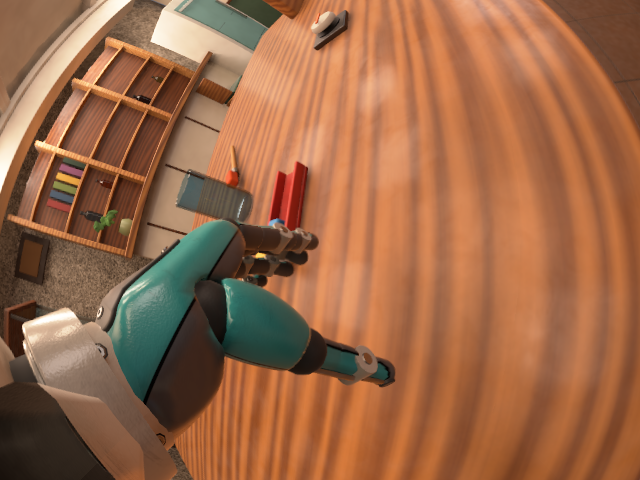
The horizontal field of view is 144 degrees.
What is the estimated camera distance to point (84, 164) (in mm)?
1824

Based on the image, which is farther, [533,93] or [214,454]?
[214,454]

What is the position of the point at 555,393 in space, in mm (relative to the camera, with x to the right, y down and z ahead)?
(173, 113, 105)

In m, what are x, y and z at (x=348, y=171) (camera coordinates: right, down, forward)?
(0.038, -0.091, 0.331)

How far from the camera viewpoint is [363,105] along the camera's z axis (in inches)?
13.48

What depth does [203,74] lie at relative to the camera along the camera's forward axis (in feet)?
7.811

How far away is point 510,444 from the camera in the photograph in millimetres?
113

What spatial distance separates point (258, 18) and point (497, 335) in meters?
5.256

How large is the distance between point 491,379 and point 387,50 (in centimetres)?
46.4

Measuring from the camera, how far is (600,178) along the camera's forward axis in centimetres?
11.0

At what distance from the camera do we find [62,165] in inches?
64.16

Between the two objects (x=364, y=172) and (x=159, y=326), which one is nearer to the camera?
(x=159, y=326)

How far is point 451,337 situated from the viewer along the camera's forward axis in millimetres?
185

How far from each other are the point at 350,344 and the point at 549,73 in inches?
14.43

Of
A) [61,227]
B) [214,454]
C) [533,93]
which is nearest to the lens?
[533,93]

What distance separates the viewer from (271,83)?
69.5 centimetres

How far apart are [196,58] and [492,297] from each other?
3622 millimetres

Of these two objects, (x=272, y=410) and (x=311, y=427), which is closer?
(x=311, y=427)

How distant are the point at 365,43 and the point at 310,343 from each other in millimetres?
523

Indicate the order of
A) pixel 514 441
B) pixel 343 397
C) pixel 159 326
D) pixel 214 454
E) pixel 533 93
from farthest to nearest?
1. pixel 214 454
2. pixel 343 397
3. pixel 533 93
4. pixel 514 441
5. pixel 159 326

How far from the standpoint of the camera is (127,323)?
0.037 metres

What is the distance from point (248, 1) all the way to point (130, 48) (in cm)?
218.0

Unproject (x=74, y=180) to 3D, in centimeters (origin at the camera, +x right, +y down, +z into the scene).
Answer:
(-258.1, -62.6, 174.5)
